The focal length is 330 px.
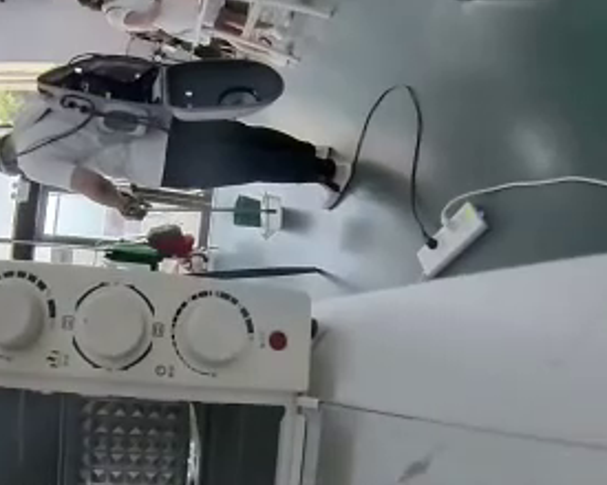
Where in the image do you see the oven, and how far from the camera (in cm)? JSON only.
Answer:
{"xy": [118, 333], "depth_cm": 15.6}

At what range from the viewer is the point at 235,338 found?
18.8 cm

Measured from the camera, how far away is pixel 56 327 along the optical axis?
0.499 ft

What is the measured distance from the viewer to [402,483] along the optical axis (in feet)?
0.481

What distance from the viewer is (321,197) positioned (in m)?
1.931

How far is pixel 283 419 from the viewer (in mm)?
211

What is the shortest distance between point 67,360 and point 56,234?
4266mm

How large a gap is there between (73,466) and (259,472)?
0.943 ft

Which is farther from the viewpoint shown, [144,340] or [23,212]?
[23,212]

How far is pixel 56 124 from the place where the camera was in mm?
1030

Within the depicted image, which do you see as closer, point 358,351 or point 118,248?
point 358,351

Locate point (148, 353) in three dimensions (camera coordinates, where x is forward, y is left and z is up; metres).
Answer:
(0.173, 0.088, -0.062)

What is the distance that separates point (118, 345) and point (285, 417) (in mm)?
126

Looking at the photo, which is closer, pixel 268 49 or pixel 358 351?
pixel 358 351

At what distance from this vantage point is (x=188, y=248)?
3835mm

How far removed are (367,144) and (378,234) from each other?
1.472ft

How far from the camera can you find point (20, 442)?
0.159 metres

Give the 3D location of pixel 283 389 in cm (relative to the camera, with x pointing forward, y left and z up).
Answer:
(20.7, 0.9, -9.4)
